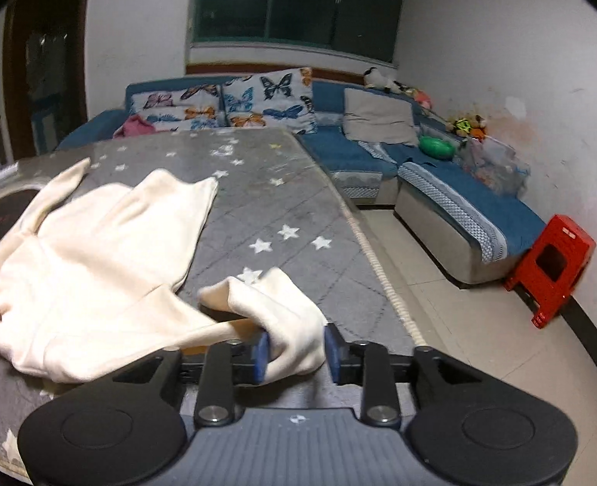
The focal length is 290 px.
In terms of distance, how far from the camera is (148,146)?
1.708ft

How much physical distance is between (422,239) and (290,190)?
1.302m

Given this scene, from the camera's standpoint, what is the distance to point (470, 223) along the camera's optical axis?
114.9 centimetres

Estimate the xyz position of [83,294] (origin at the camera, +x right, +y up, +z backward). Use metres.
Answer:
(-0.182, -0.041, -0.190)

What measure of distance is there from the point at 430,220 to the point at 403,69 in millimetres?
2049

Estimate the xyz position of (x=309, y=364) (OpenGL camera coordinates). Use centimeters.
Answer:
(0.7, -7.6, -16.9)

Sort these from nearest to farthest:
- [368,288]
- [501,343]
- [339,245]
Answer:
1. [368,288]
2. [339,245]
3. [501,343]

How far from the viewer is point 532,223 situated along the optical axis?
1.221 metres

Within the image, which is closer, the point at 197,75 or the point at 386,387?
the point at 386,387

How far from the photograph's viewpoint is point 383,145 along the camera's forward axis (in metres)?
1.865

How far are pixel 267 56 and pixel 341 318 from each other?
2.555 m

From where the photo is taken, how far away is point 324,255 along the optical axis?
0.288 metres

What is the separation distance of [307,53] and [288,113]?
0.950m

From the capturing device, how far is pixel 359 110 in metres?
1.939

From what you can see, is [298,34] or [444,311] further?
[298,34]

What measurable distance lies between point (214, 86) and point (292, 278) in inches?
72.40

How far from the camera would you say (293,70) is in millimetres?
1715

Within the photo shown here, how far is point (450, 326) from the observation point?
42.84 inches

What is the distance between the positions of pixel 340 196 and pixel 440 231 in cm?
115.8

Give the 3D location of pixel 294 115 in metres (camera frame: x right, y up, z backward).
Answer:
(-0.027, 0.867, -1.815)

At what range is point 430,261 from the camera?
143.7cm

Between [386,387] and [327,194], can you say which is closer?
[386,387]

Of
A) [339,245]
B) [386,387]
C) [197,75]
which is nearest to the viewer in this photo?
[386,387]
